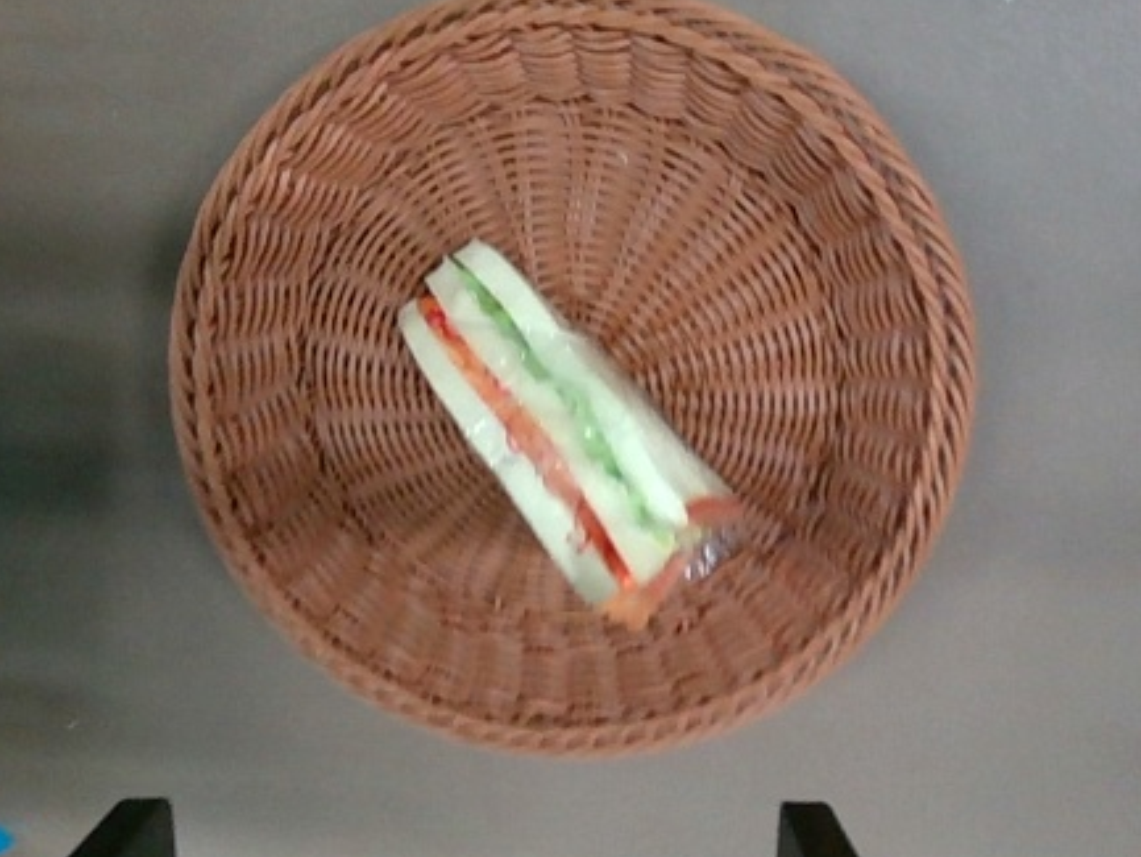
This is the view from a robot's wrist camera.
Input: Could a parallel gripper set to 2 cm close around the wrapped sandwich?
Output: no
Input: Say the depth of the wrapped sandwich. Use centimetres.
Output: 31.9
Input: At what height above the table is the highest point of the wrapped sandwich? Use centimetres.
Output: 13.3
